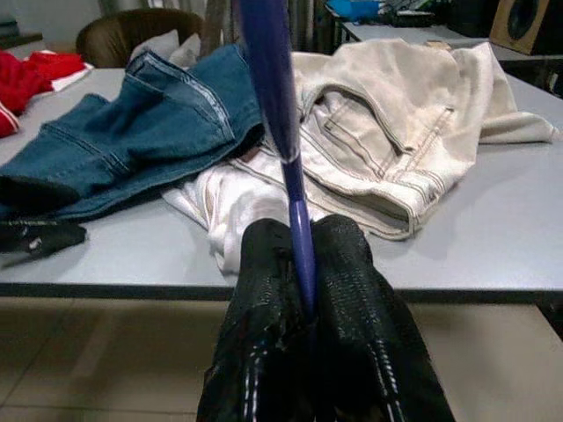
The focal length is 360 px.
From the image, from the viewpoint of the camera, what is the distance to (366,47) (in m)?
0.372

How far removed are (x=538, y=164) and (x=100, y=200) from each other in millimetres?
445

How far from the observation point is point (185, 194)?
0.316 meters

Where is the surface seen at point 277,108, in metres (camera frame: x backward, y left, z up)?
(-0.068, 0.001, 0.019)

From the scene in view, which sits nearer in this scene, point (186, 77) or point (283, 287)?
point (283, 287)

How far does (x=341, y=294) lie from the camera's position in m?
0.064

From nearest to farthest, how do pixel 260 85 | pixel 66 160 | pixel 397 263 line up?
1. pixel 260 85
2. pixel 397 263
3. pixel 66 160

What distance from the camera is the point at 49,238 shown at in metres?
0.253

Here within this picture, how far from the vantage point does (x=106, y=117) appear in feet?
1.321

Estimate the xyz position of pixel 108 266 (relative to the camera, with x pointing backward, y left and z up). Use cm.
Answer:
(-24.9, 12.2, -4.1)

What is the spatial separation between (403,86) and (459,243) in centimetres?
18.0

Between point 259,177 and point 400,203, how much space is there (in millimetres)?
127

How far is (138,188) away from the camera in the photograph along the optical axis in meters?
0.308

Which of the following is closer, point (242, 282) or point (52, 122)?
point (242, 282)

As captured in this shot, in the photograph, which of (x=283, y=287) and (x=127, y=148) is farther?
(x=127, y=148)

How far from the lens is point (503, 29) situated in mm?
959

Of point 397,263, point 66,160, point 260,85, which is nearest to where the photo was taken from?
point 260,85

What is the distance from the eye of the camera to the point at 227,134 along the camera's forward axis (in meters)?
0.334

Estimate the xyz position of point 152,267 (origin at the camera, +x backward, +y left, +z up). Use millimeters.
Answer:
(-251, 92, -41)

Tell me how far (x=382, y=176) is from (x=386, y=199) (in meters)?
0.067

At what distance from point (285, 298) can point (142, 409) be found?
96.0 cm

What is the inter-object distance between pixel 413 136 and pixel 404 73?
0.071 m

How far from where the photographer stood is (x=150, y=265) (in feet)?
0.828
